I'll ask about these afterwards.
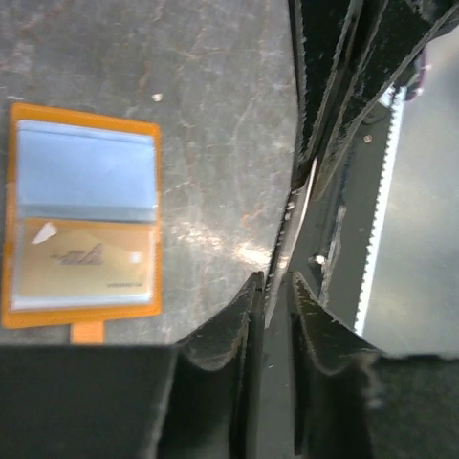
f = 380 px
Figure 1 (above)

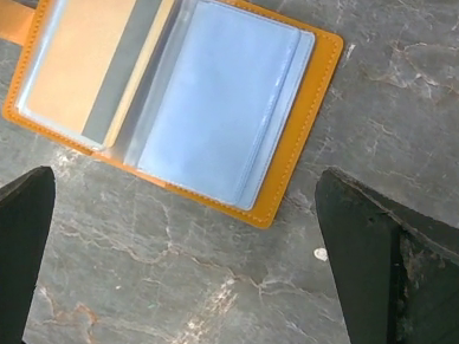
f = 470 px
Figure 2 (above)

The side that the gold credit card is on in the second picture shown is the left.
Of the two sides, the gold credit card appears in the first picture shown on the left.
